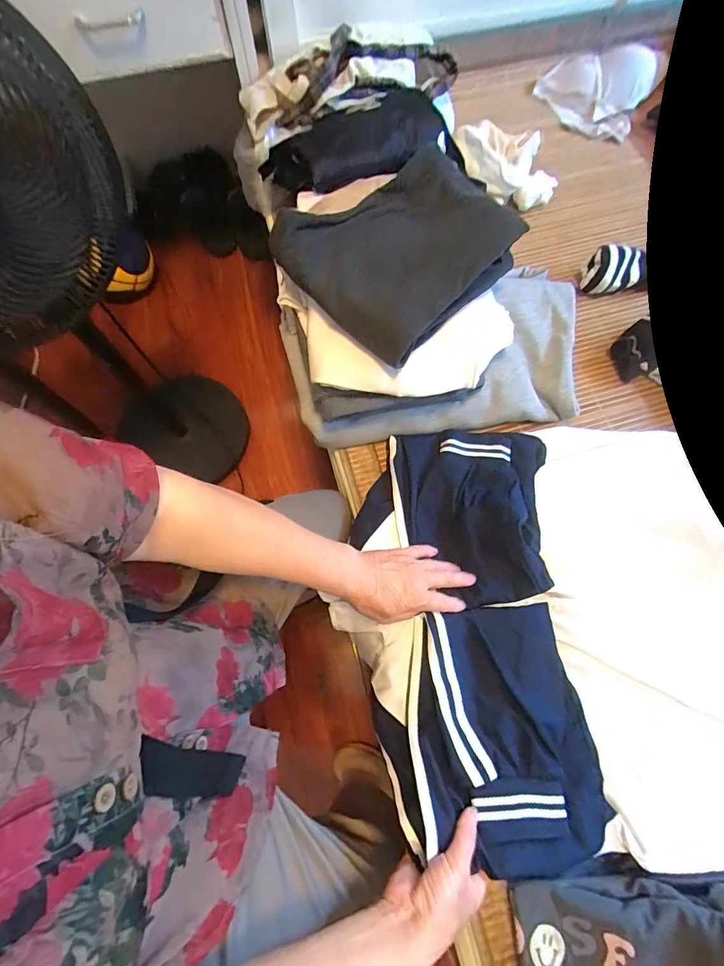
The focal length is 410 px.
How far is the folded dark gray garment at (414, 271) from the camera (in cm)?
47.8
